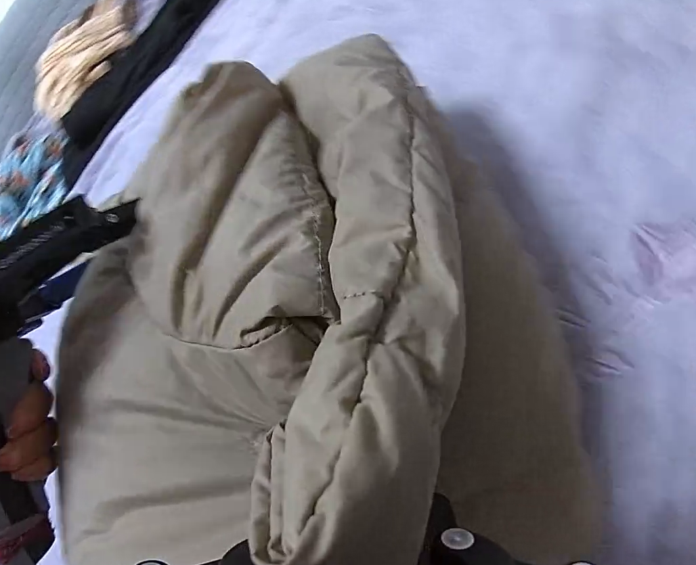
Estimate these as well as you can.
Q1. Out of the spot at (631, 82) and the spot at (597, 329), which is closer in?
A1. spot at (597, 329)

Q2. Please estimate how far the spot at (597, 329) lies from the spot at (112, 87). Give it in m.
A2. 0.897

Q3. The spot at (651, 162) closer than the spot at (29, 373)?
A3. nope

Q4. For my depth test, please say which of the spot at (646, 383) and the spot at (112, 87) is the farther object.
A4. spot at (112, 87)

